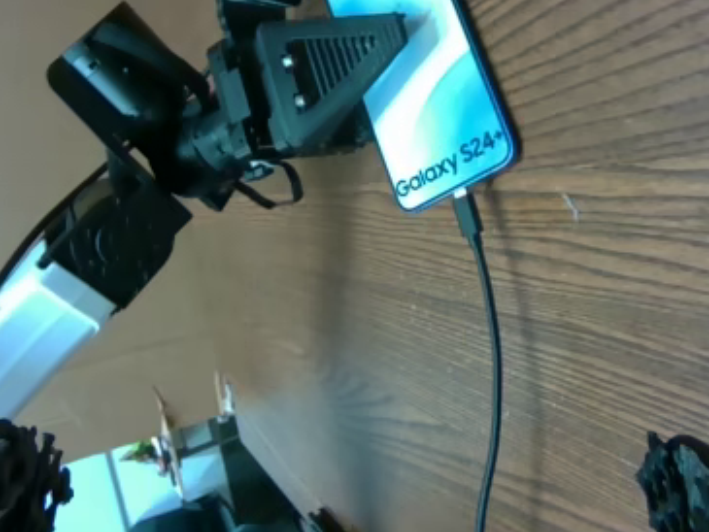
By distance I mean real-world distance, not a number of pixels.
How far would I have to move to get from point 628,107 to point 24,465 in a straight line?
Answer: 22.5 cm
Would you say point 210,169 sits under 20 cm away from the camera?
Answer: No
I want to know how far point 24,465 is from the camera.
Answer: The depth is 8.6 cm.
